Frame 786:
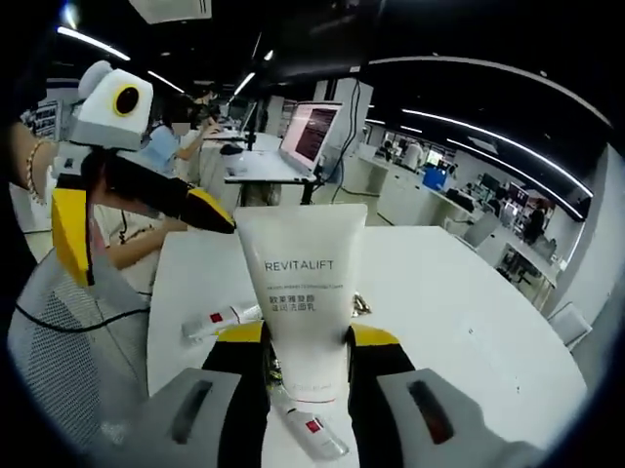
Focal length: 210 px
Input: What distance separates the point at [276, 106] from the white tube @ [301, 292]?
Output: 6208 millimeters
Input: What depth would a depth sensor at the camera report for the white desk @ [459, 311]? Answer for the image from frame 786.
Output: 395 millimeters
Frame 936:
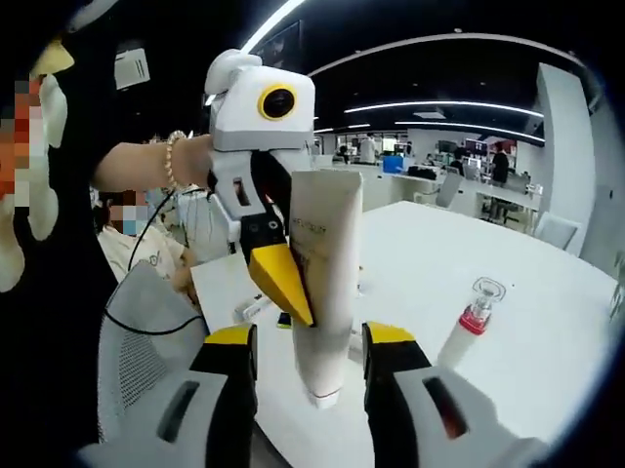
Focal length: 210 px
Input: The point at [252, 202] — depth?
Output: 122 millimeters
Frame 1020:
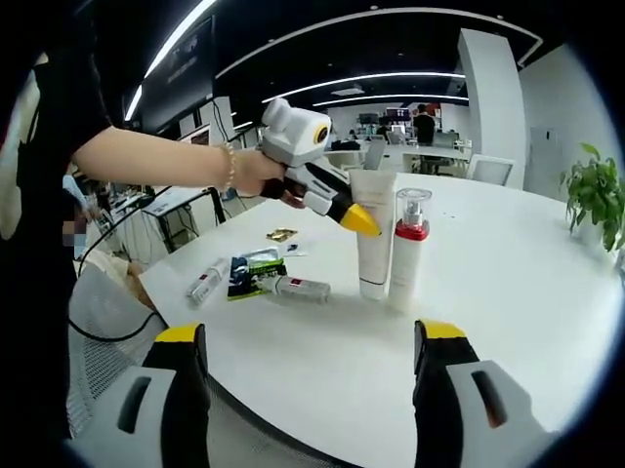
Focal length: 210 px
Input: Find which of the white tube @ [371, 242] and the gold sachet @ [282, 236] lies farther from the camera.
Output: the gold sachet
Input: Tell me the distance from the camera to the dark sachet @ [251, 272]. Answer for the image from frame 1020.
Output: 400 millimeters
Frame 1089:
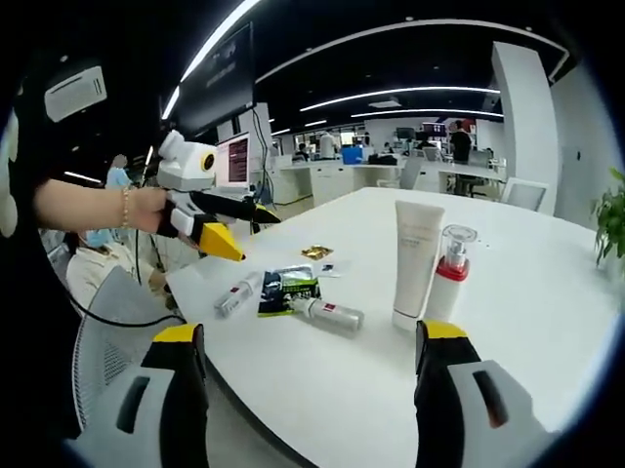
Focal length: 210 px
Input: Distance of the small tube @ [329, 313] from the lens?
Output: 295 millimeters
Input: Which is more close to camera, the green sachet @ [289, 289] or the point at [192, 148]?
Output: the point at [192, 148]
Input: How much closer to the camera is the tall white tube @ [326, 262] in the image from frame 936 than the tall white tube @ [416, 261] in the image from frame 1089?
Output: 132 millimeters
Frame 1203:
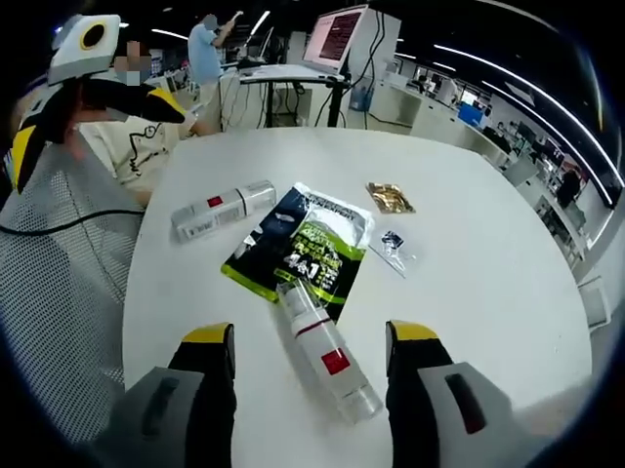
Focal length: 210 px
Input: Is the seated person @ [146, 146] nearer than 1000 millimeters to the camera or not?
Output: yes
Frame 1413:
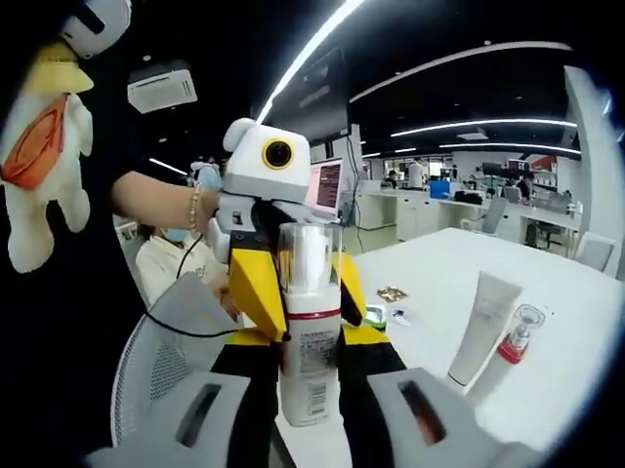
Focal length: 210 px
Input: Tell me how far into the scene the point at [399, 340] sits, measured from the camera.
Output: 324 millimeters
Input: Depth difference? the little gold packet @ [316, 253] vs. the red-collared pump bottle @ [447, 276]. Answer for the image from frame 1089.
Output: 357 millimeters
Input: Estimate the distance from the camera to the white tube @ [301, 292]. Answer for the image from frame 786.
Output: 95 millimeters
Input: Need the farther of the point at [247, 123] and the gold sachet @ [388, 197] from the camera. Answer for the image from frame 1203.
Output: the point at [247, 123]
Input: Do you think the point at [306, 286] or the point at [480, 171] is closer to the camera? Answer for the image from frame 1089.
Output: the point at [306, 286]
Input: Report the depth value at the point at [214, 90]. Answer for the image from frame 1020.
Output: 469 millimeters
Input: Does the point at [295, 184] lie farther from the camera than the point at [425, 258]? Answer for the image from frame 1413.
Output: no
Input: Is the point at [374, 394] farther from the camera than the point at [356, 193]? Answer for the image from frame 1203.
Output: no
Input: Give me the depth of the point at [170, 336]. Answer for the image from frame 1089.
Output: 78 millimeters
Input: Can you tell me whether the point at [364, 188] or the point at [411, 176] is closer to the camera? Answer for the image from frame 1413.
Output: the point at [364, 188]
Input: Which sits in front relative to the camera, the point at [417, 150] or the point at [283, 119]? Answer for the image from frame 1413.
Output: the point at [283, 119]
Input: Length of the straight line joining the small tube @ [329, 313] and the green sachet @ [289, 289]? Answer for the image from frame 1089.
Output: 127 millimeters
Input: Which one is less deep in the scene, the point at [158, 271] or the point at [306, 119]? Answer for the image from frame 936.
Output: the point at [306, 119]
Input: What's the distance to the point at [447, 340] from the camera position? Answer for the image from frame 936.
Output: 184 millimeters
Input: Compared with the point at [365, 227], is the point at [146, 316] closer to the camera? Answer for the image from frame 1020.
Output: no
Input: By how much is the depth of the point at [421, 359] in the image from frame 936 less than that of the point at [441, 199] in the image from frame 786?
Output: 2277 millimeters
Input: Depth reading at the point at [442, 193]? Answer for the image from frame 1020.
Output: 676 millimeters
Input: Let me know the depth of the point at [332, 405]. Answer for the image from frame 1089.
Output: 178 millimeters
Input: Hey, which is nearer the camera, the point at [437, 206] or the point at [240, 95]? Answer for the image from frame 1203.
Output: the point at [437, 206]
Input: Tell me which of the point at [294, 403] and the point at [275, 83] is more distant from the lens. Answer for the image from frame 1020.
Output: the point at [275, 83]
